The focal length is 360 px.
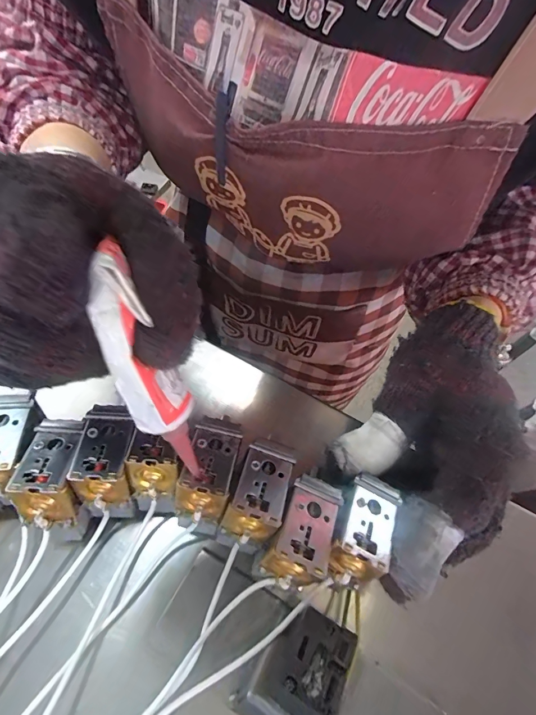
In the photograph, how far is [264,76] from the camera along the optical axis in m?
0.186

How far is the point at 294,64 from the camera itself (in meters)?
0.182

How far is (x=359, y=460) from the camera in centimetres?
18.4

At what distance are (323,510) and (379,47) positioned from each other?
8.49 inches

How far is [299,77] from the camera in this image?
0.603ft

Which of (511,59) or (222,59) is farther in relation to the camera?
(222,59)

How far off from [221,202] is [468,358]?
7.41 inches

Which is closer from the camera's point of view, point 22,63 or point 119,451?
point 119,451

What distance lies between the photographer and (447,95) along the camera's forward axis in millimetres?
162

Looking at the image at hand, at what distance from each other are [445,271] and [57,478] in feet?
0.869

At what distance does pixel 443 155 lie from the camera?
176mm

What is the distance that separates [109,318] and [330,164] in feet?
0.466

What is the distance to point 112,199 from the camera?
129 millimetres

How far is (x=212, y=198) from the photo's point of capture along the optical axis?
255mm

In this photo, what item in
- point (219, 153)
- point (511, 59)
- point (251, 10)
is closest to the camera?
point (511, 59)

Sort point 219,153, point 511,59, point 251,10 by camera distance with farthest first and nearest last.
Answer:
1. point 219,153
2. point 251,10
3. point 511,59

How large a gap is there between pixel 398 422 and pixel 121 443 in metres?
0.138

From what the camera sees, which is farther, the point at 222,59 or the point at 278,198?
the point at 278,198

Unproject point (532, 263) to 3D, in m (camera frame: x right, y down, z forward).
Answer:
(0.174, -0.061, 0.239)

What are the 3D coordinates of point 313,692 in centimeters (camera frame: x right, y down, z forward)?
(1.8, 13.2, 14.4)

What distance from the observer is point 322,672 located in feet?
0.489

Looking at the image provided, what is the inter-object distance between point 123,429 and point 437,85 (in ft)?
0.695

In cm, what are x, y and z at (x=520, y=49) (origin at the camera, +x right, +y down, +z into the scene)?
(10.1, -12.3, 14.6)
